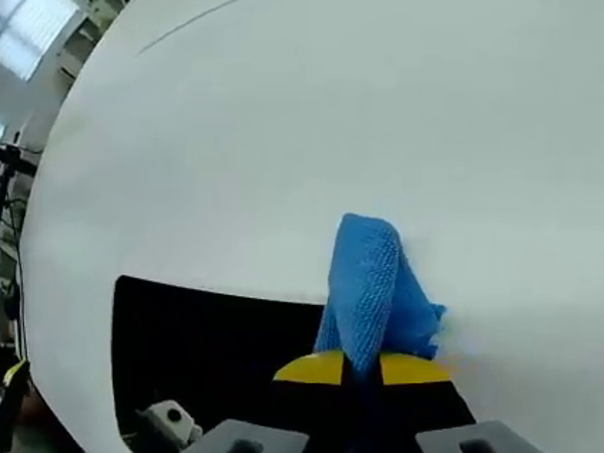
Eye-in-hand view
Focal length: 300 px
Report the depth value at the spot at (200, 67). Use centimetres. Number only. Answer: 26.3
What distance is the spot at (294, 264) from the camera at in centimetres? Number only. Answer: 15.7
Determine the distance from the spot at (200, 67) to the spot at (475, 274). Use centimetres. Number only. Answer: 29.8
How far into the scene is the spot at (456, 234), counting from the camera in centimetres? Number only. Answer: 12.6
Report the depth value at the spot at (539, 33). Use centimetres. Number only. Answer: 12.7
